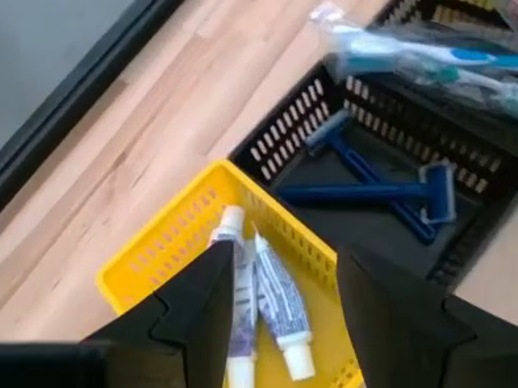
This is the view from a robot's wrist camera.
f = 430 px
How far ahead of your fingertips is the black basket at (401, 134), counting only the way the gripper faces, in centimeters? 20.1 cm
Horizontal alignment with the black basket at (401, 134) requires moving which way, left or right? right
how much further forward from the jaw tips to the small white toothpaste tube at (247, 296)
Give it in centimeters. 13.2 cm
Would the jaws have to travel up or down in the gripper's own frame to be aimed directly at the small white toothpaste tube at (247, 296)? down
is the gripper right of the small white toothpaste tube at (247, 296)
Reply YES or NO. YES
